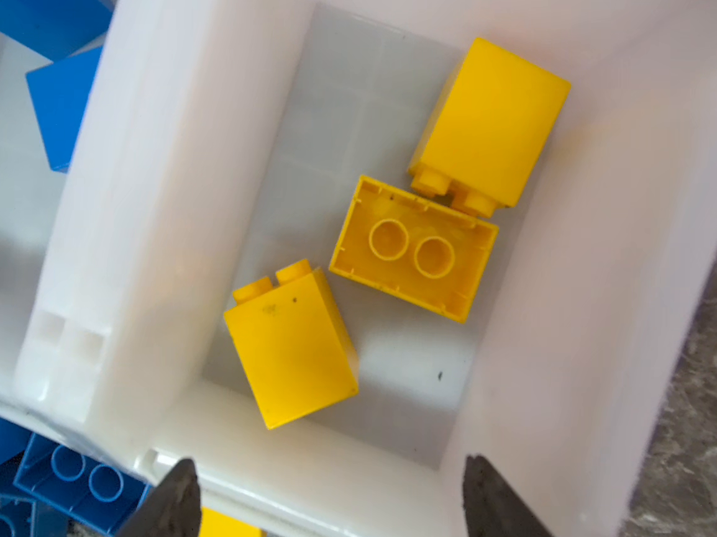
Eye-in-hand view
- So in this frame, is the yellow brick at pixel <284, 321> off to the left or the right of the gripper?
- Left
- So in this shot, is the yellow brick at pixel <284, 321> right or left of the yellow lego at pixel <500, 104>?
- Left
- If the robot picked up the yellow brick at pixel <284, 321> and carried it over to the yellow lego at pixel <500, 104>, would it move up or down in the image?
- Up
